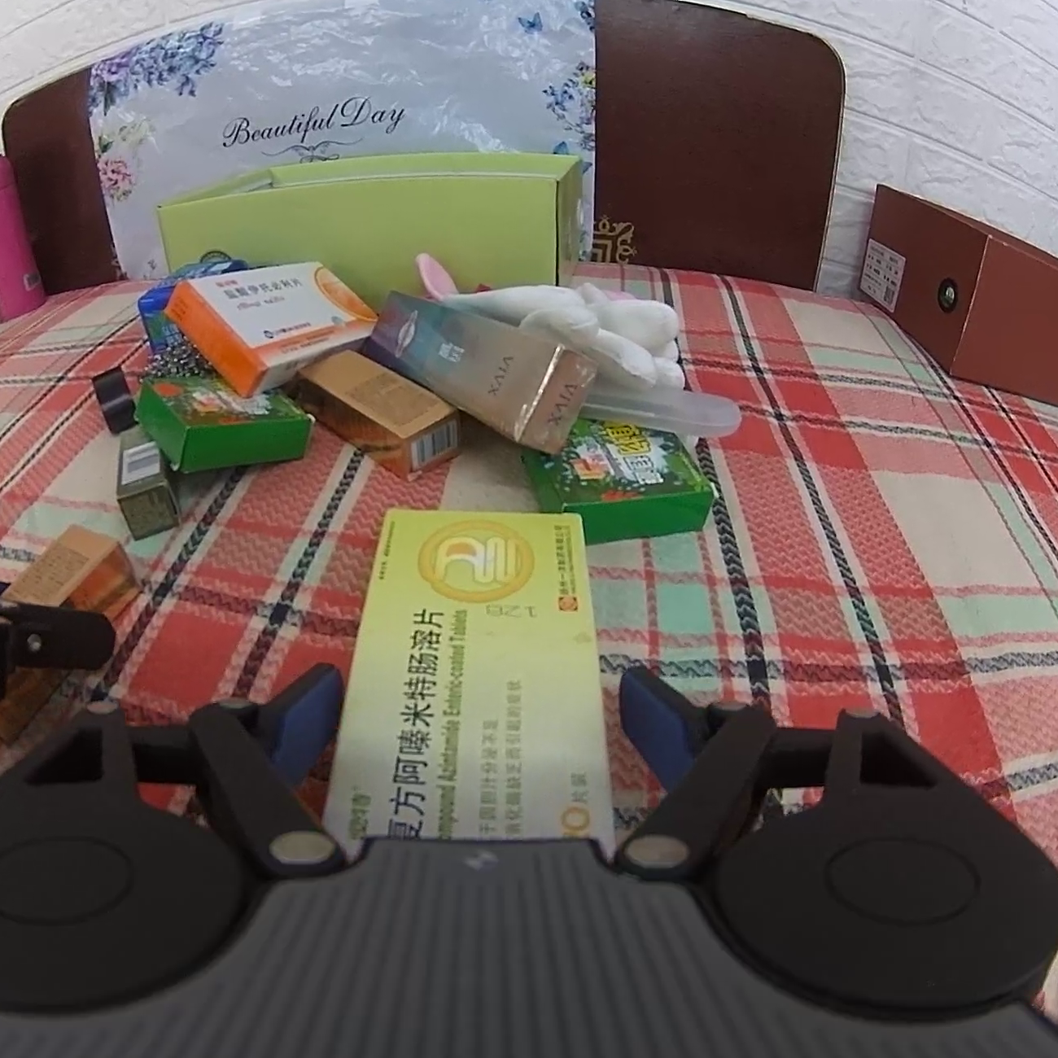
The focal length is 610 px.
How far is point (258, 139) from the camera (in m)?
0.431
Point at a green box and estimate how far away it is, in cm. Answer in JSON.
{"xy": [207, 427], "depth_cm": 22.1}
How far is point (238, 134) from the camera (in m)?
0.429
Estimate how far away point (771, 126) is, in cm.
36.9
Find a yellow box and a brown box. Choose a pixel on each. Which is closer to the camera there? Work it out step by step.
Yellow box: pixel (474, 699), depth ≈ 13.3 cm
Brown box: pixel (967, 313), depth ≈ 29.1 cm
Comparison: 13.3 < 29.1
Closer: yellow box
